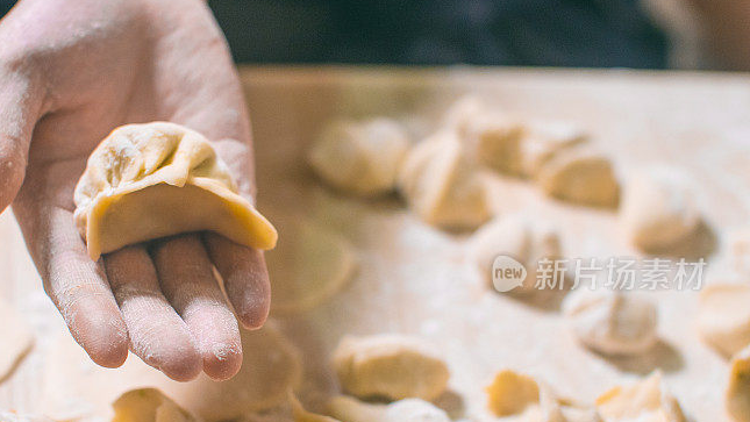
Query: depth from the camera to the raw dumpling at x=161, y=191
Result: 18.1 inches
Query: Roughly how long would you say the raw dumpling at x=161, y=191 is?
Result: 2.8 inches
